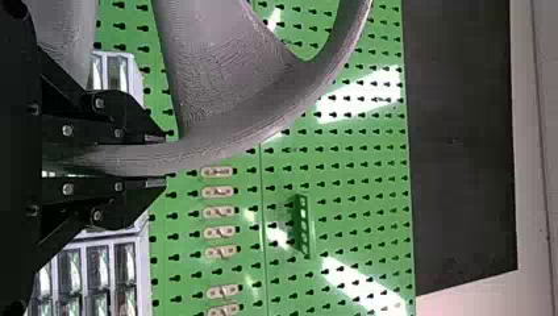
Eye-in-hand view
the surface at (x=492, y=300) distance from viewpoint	42.3 inches
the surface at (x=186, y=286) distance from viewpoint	26.4 inches
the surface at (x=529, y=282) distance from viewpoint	45.2 inches
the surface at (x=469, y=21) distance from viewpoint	41.9 inches
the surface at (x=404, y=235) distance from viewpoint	34.8 inches
